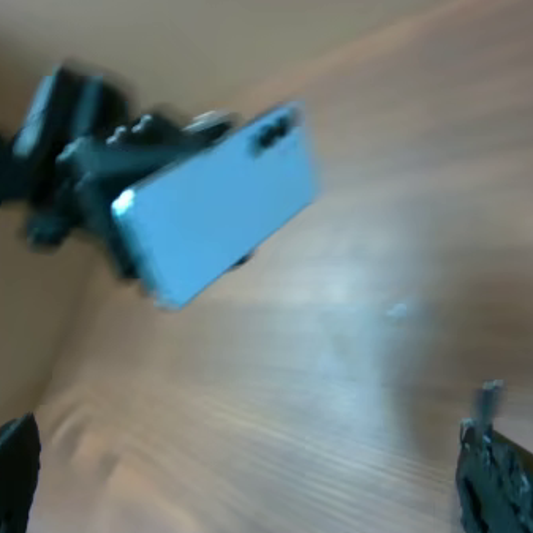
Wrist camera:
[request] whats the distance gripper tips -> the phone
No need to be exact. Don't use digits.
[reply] two hundred two millimetres
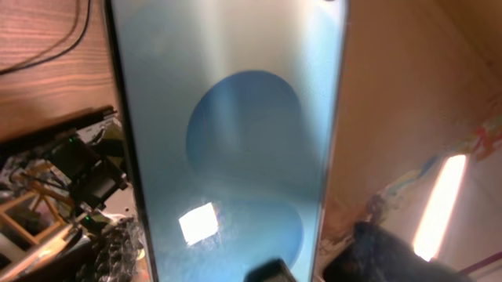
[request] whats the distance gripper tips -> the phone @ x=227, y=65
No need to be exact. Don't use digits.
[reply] sixty millimetres
